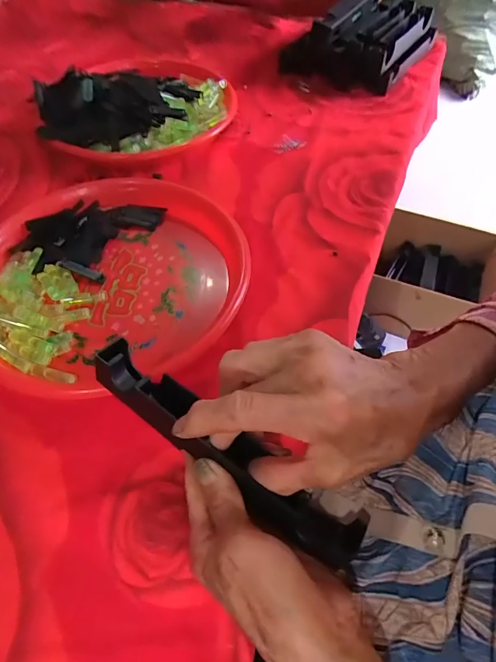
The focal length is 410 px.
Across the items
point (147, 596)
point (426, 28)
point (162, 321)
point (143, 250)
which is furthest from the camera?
point (426, 28)

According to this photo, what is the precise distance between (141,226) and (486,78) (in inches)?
87.38

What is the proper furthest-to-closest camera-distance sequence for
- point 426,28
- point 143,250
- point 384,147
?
point 426,28, point 384,147, point 143,250

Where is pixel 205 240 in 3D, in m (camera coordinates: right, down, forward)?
(-0.044, -0.093, 0.418)

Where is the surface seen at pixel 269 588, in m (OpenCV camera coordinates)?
(0.010, 0.123, 0.194)

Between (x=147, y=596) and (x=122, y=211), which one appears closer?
(x=147, y=596)

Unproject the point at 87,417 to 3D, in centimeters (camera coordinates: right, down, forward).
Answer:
(-12.0, 6.5, 30.6)

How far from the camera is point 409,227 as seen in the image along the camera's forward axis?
0.973m

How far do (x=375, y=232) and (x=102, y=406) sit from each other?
0.322 meters

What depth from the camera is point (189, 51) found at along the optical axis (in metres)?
0.638

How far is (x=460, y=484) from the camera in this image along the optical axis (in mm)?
234

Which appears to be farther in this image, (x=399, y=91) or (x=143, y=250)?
(x=399, y=91)

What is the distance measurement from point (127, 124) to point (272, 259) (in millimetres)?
245

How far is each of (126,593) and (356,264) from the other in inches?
13.15

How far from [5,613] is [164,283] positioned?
0.267 m

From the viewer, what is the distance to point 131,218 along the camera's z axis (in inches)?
17.07

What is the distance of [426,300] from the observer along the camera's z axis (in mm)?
829

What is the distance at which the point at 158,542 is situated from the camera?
26.5 centimetres

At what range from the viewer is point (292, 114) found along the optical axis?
553 millimetres

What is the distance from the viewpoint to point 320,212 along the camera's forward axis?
449 millimetres

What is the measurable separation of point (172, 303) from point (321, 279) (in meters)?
0.145

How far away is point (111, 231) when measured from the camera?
0.420 m

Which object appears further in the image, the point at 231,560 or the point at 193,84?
the point at 193,84
